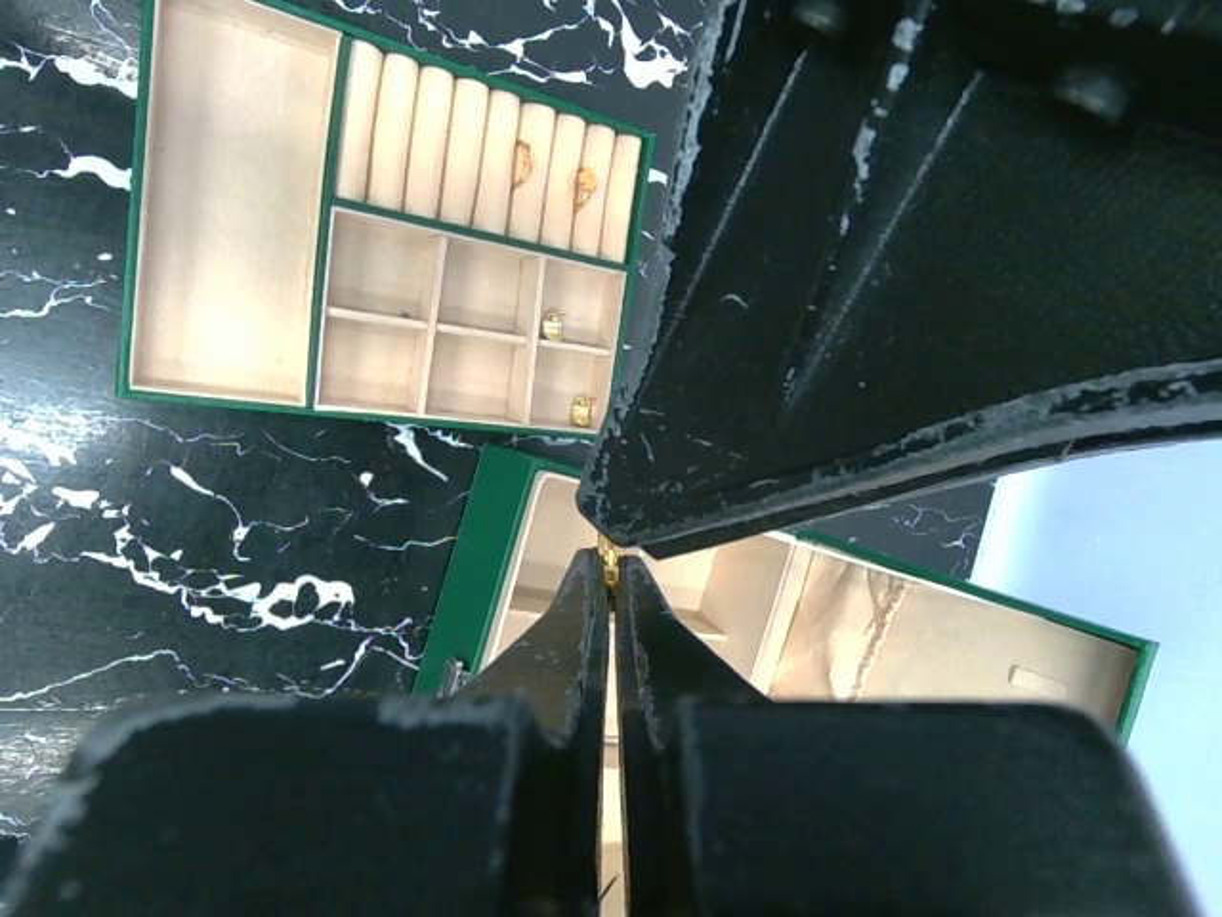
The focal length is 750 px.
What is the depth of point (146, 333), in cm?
28.8
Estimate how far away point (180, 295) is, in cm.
29.2
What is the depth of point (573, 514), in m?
0.404
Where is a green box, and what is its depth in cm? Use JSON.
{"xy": [821, 619], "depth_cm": 41.6}
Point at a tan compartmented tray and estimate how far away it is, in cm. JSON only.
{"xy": [468, 205], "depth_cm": 33.1}
